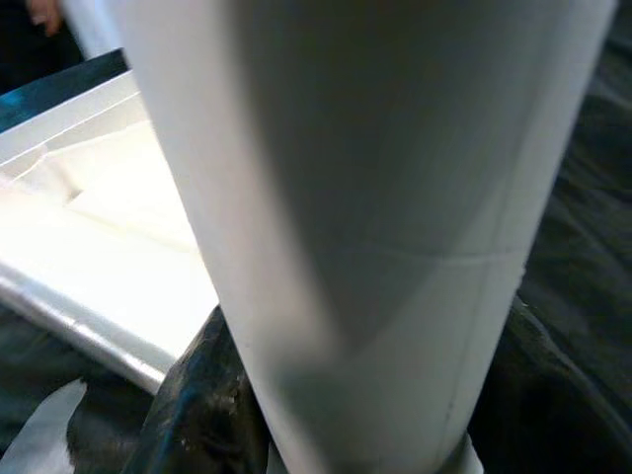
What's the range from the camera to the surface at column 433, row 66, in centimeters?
4.2 centimeters
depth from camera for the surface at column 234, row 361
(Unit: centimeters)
6.2 centimeters
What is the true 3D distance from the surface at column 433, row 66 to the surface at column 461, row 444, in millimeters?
57 millimeters
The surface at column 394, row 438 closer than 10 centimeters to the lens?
Yes
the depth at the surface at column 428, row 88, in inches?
1.7 inches
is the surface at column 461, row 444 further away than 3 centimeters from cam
Yes
